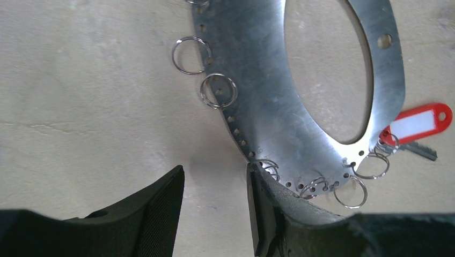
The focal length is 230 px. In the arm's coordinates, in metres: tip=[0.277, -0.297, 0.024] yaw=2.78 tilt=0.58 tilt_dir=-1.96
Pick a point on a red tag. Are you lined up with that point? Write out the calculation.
Red tag: at (421, 122)
Going straight down, the gripper lands at: (219, 159)
Error right in the picture ≈ 0.143 m
Error up in the picture ≈ 0.026 m
Picture right, in the arm's axes = (cos(yaw), sin(yaw)) = (cos(2.78), sin(2.78)) = (-0.935, 0.354)
Picture up, in the arm's axes = (-sin(yaw), cos(yaw)) = (-0.354, -0.935)
Move = error right × picture right + error up × picture up = 0.143 × (-0.935, 0.354) + 0.026 × (-0.354, -0.935) = (-0.143, 0.026) m
Goal = tip + move = (0.277, -0.297) + (-0.143, 0.026) = (0.134, -0.271) m
Length of the move = √((-0.143)² + 0.026²) = 0.145 m
Lined up (within 0.02 m)? 0.145 ≥ 0.02, so no
